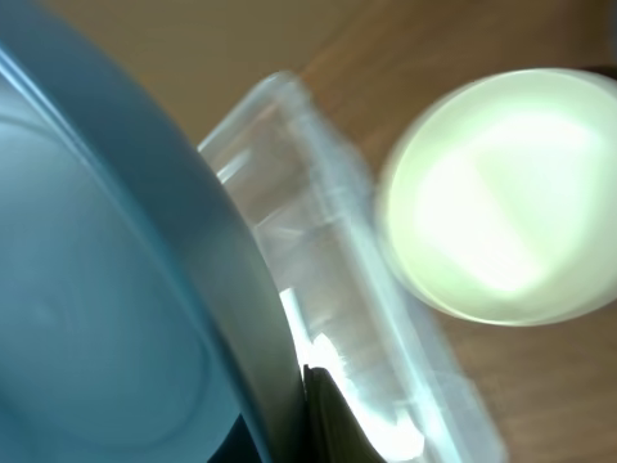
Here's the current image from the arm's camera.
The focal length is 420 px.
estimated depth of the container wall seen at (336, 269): 17.4 inches.
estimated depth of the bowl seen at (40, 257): 5.2 inches.
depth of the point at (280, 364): 2.9 inches.
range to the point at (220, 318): 2.4 inches.
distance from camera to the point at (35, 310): 5.5 inches.
